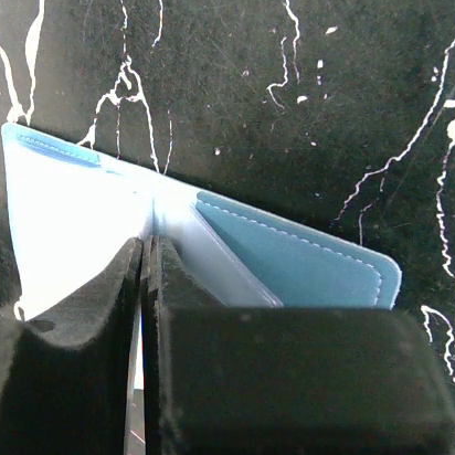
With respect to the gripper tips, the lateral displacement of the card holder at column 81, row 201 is 0.024 m to the left.
